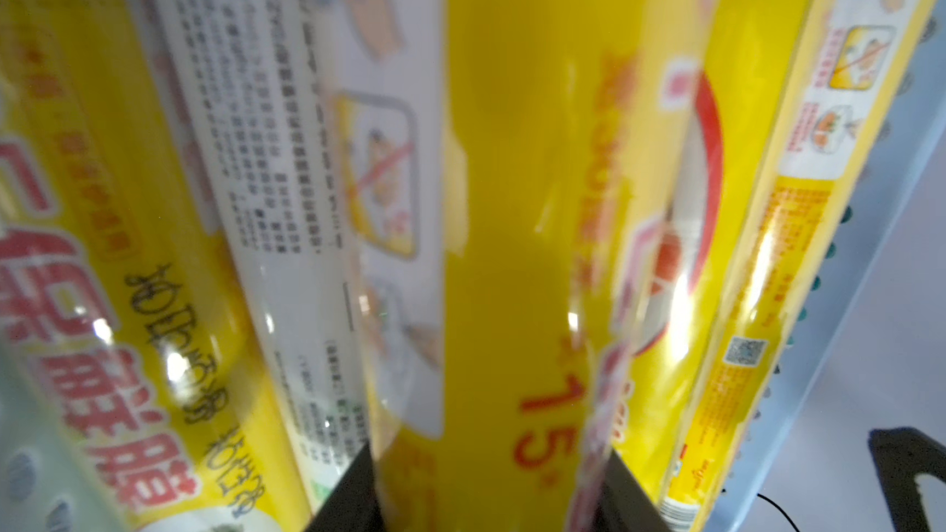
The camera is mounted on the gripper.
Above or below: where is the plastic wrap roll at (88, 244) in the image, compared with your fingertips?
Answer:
In the image, the plastic wrap roll at (88, 244) is above the fingertips.
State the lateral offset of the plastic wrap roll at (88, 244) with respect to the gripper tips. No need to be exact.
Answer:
Roughly 0.06 m to the left.
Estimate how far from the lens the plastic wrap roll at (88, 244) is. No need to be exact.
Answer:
Close to 0.06 m.
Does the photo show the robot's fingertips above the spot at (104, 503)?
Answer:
Yes.
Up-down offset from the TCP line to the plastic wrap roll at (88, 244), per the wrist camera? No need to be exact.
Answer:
Offset is 0.06 m up.
